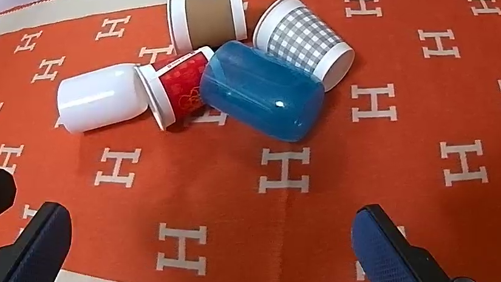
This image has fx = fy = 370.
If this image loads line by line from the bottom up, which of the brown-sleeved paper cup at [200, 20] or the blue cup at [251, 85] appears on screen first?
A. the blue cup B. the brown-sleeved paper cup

A. the blue cup

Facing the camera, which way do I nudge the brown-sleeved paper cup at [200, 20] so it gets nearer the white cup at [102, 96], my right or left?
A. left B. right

B. right

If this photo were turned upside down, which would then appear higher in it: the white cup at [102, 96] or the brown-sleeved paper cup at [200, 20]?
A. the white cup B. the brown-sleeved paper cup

A. the white cup

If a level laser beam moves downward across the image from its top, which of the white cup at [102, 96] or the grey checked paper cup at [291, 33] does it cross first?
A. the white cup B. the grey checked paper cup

B. the grey checked paper cup

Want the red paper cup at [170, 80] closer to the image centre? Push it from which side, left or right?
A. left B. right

A. left

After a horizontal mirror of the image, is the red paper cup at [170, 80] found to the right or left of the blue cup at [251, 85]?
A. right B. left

A. right

